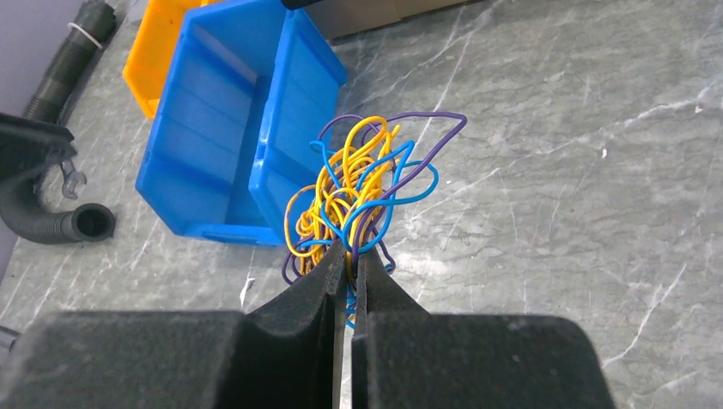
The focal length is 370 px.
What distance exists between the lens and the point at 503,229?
1.047 feet

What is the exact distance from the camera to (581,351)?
0.102 ft

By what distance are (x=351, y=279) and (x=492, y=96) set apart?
12.20 inches

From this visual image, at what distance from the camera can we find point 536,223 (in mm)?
309

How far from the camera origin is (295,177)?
0.344m

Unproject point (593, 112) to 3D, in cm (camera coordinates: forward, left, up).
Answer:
(31.3, -19.9, 7.9)

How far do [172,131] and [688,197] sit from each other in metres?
0.457

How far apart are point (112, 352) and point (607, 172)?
348 mm

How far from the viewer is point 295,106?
34.7 cm

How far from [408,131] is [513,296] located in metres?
0.187

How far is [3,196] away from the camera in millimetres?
604

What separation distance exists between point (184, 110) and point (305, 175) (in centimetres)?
15.6

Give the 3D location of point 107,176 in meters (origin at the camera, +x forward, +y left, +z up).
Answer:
(0.575, 0.391, 0.043)

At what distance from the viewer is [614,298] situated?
10.78 inches

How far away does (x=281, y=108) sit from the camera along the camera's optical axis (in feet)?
1.046

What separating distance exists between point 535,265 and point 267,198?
22.6 centimetres

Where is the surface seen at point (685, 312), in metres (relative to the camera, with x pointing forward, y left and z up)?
(0.255, -0.227, -0.076)

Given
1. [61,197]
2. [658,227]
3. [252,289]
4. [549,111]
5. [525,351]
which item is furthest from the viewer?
[61,197]

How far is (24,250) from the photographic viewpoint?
2.021ft

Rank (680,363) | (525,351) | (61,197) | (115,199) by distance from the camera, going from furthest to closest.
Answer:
(61,197) → (115,199) → (680,363) → (525,351)

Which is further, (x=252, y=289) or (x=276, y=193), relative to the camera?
(x=252, y=289)

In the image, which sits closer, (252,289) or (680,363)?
(680,363)

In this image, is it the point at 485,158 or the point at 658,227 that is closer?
the point at 658,227
